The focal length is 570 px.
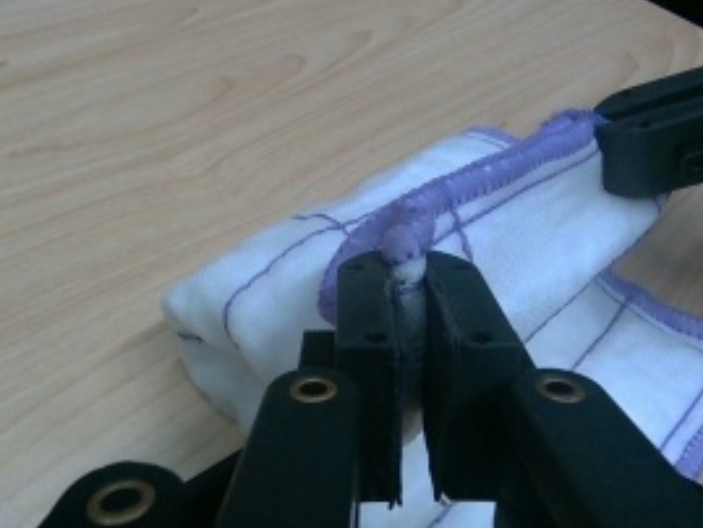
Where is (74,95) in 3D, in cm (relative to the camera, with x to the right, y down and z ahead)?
(-11.6, -7.0, 23.8)

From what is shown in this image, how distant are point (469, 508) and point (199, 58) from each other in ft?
0.75

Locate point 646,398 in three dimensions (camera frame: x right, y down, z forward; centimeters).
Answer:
(9.3, 4.3, 17.7)

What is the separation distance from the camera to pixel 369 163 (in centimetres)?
23.9

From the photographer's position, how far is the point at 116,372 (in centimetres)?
16.0

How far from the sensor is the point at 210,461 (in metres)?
0.15

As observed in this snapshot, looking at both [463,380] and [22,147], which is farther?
[22,147]

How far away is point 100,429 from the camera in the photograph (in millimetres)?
149

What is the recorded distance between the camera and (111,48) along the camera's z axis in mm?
264

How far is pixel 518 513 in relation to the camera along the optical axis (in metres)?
0.07

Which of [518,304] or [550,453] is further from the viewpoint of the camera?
[518,304]

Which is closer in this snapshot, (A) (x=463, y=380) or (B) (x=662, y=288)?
(A) (x=463, y=380)

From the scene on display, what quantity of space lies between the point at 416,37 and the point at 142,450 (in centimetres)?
25.9

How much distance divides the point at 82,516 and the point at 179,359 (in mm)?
114

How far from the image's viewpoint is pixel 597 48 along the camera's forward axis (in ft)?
1.13

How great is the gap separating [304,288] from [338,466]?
0.260ft

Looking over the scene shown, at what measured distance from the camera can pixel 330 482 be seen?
2.19 inches

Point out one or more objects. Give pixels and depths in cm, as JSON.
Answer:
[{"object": "cloth", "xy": [526, 231], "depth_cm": 12.0}]
